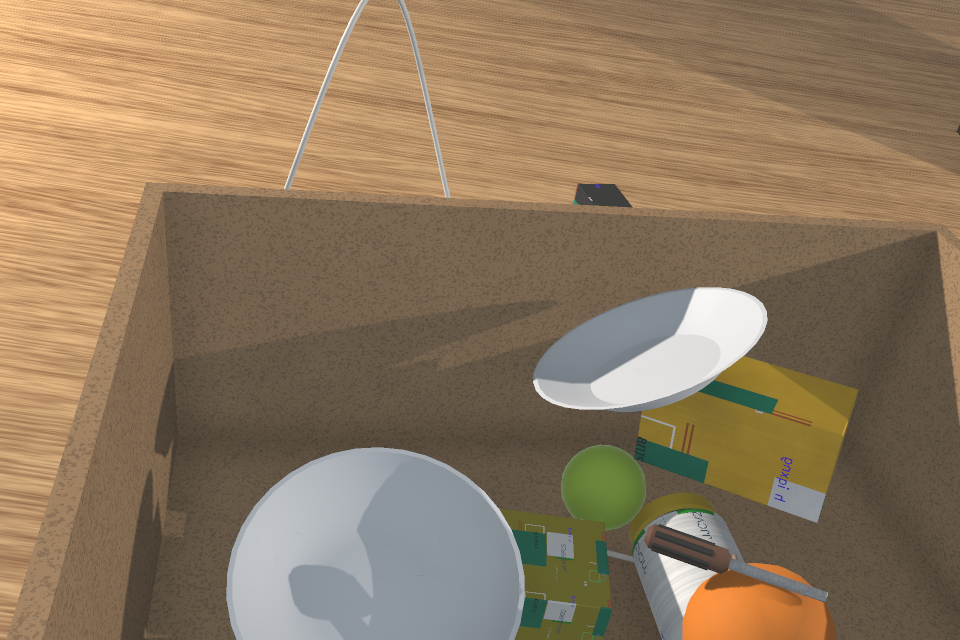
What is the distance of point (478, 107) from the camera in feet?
4.586

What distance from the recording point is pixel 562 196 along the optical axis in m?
1.187

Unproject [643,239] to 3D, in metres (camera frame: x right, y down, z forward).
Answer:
(0.121, -0.060, 0.689)

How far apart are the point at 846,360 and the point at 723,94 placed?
3.012ft

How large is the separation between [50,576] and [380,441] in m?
0.414

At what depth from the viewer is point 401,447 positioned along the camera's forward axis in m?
0.759

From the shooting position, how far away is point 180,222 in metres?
0.625

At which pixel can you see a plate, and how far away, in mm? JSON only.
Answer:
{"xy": [650, 350], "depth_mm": 656}

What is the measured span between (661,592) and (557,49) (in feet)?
4.140

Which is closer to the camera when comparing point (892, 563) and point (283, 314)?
point (283, 314)

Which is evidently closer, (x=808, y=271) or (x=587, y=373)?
(x=587, y=373)

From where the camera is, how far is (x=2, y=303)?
84.8cm

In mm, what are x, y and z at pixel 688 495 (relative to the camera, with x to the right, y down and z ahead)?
(147, 124, 656)

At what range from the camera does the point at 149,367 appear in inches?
22.50

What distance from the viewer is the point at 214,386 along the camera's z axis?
70.8 cm

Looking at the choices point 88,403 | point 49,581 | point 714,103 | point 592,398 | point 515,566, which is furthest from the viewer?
point 714,103

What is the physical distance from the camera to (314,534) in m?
0.555

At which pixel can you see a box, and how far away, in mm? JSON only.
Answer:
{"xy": [754, 435], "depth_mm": 611}

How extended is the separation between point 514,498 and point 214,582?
23.3cm
